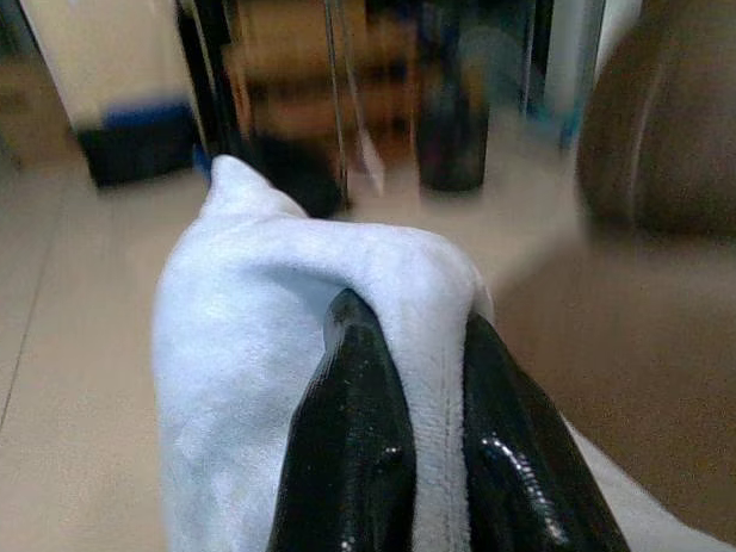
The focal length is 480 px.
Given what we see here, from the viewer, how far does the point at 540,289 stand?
0.421 meters

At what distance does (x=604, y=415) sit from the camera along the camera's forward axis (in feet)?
0.945

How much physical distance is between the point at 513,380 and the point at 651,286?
38.6 centimetres

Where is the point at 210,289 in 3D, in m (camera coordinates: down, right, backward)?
(0.003, -0.040, -0.123)

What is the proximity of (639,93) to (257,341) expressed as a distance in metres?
0.438

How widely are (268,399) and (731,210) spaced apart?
0.465m

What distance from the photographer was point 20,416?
2.754 ft

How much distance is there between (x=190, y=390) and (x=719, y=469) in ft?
0.880

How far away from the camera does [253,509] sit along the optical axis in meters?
0.093

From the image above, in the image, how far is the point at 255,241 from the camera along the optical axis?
11.9 cm

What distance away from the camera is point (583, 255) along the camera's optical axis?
0.459 metres

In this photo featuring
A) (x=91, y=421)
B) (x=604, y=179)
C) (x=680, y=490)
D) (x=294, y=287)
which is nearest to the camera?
(x=294, y=287)

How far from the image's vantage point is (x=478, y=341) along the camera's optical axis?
0.070m

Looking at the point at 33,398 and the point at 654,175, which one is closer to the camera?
the point at 654,175

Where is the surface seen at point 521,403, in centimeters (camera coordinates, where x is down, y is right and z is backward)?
(1.6, 2.0, -6.2)

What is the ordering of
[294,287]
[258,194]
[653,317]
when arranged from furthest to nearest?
1. [653,317]
2. [258,194]
3. [294,287]

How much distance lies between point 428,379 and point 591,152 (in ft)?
1.533

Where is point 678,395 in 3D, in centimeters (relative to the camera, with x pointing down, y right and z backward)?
(7.1, 18.5, -28.7)

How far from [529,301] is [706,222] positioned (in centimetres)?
17.6

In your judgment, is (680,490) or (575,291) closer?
(680,490)

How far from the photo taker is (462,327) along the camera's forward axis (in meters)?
0.072

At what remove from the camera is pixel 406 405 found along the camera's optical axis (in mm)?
62

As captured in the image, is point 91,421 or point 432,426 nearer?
point 432,426
